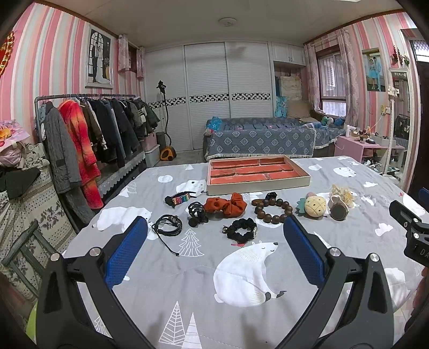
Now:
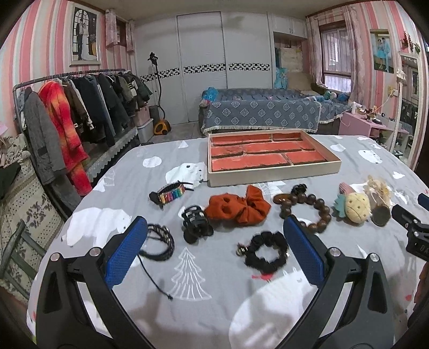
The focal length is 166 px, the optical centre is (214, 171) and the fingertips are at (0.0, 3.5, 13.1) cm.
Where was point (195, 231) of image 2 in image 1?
[196, 217]
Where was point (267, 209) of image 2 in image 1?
[244, 206]
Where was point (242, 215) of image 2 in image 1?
[227, 208]
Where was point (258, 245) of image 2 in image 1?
[236, 227]
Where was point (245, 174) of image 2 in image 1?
[233, 186]
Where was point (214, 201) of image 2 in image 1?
[209, 200]
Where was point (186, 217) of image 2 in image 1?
[190, 208]
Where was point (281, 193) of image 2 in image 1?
[258, 198]
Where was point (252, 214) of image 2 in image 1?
[234, 209]
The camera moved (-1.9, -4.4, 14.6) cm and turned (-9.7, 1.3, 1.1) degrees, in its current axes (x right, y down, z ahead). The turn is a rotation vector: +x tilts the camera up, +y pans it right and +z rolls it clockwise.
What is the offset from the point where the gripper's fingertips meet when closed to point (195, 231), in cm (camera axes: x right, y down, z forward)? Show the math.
Match in image 1: (196, 217)
Lens distortion: small
Corrected for the turn = (196, 217) rotated by (9.7, -1.3, -1.1) degrees = (193, 188)
Parallax in y = 188 - 231 = -43 px
Pixels from centre = 188 - 171 = 17 px
Depth = (focal length * move down - pixels from centre * move ahead) / parallax = (166 * (-4.4) - 17 * 14.6) / (-43) = (-730.4 - 248.2) / (-43) = -978.6 / (-43) = 22.8 cm
Right of the camera: about -2.7 cm
Down from the camera: about 8.7 cm
From the fingertips = (right, down, depth) - fingertips = (-2.7, 8.7, 22.8) - (0.0, 3.5, 13.1) = (-2.7, 5.2, 9.7) cm
Would closing now pinch that exact spot? no
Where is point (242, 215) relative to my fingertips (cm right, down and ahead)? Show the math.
Match in image 1: (227, 208)
Lens distortion: small
Corrected for the turn = (227, 208) rotated by (9.7, -1.3, -1.1) degrees = (223, 179)
Parallax in y = 179 - 215 = -36 px
Pixels from centre = 179 - 171 = 8 px
Depth = (focal length * move down - pixels from centre * move ahead) / parallax = (166 * (-4.4) - 8 * 14.6) / (-36) = (-730.4 - 116.8) / (-36) = -847.2 / (-36) = 23.5 cm
Right of the camera: about 4.2 cm
Down from the camera: about 6.4 cm
From the fingertips = (right, down, depth) - fingertips = (4.2, 6.4, 23.5) - (0.0, 3.5, 13.1) = (4.2, 2.9, 10.4) cm
Would closing now pinch that exact spot? no
